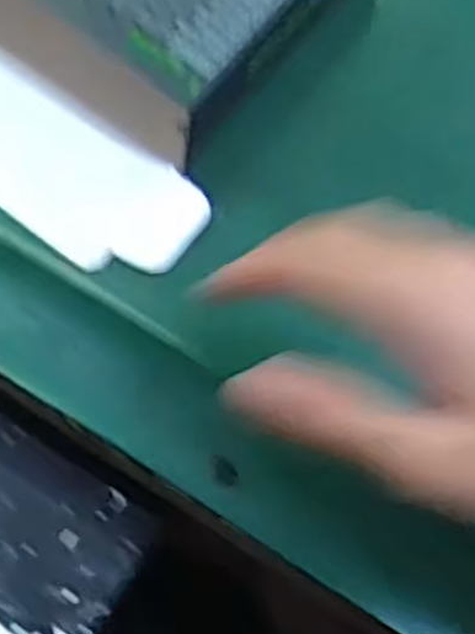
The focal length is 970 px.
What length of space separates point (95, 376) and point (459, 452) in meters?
0.201

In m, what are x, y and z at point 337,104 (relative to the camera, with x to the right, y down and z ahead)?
(0.053, -0.114, 0.537)

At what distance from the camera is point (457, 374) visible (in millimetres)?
289

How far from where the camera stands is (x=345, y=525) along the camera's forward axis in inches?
16.60

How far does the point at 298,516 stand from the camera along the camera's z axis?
42.6 centimetres

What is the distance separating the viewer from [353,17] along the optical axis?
1.675 feet

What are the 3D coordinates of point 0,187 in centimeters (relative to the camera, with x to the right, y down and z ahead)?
(-11.6, -6.3, 46.9)

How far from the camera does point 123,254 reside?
1.513ft

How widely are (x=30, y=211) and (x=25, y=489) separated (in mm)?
134

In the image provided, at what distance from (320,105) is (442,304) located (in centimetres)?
25.0

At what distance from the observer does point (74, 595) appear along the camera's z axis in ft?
1.386

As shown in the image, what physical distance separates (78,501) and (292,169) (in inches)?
8.05

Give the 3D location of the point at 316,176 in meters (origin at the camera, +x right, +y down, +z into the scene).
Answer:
(0.042, -0.076, 0.539)

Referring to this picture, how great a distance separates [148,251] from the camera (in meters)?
0.462

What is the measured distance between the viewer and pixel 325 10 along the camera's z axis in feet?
1.593

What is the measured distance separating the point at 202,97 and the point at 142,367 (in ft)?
0.402

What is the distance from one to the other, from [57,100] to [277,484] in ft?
0.719

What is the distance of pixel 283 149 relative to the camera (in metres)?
0.507

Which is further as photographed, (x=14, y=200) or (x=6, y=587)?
(x=14, y=200)
